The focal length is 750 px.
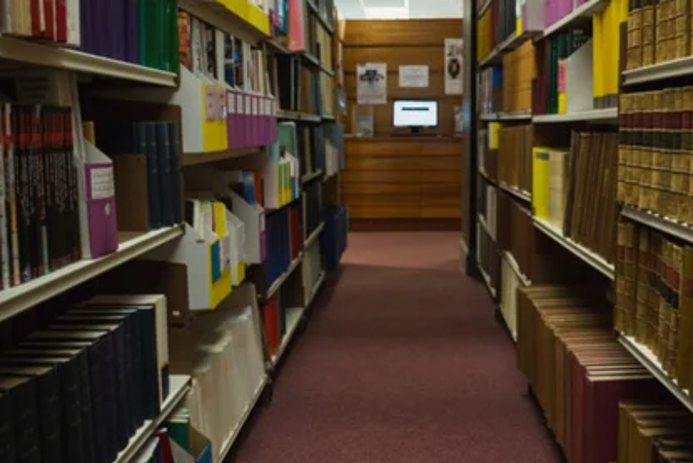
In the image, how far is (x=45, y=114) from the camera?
1285 mm

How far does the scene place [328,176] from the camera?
523 centimetres

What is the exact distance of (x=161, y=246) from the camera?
6.37 feet

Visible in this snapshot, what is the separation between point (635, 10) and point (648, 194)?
43 cm

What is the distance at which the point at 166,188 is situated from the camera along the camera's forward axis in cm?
185

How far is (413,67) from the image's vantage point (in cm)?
810

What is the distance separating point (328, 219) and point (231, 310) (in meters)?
2.51

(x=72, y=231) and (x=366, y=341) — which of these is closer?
(x=72, y=231)

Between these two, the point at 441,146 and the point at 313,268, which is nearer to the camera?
the point at 313,268

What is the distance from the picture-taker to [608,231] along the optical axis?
1971mm

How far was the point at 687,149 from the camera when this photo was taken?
1395 millimetres

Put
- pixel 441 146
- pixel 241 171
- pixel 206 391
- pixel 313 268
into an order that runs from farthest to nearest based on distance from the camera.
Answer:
1. pixel 441 146
2. pixel 313 268
3. pixel 241 171
4. pixel 206 391

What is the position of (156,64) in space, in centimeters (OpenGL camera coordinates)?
(-45, 39, -179)

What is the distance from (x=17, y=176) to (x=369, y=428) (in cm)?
178

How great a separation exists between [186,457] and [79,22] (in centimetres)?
106

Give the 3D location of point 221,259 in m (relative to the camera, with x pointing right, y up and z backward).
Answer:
(-0.35, -0.08, -2.12)

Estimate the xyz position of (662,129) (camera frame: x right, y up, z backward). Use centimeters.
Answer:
(66, 21, -152)

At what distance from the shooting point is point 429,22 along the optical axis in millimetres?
8042

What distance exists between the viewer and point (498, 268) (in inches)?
162

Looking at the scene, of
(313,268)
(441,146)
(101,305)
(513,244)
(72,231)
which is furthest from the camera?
(441,146)

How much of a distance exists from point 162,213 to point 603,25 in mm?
1273

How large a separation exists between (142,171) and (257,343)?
1205 mm

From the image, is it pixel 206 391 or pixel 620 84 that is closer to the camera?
pixel 620 84
